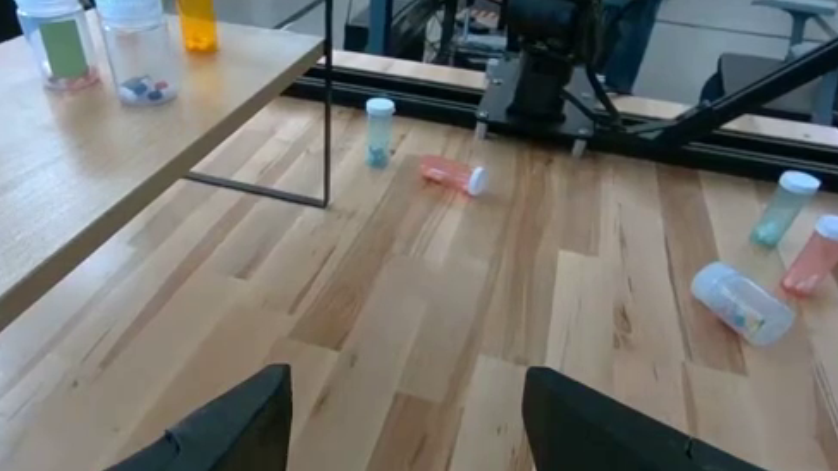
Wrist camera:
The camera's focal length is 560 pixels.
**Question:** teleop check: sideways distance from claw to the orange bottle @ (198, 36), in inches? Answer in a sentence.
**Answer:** That's 4.9 inches to the left.

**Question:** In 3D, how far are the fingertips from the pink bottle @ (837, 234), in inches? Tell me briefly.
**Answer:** Something like 17.2 inches.

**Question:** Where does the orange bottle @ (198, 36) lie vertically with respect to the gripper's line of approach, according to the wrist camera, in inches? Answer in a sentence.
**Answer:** Shift 3.6 inches up to line up.

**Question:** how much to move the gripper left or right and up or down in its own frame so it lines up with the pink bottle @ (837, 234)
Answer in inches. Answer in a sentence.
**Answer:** Move 12.7 inches to the right and 1.5 inches down.

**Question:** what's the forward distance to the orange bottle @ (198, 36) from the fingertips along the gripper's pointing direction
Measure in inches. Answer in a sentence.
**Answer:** I'd say 12.2 inches.

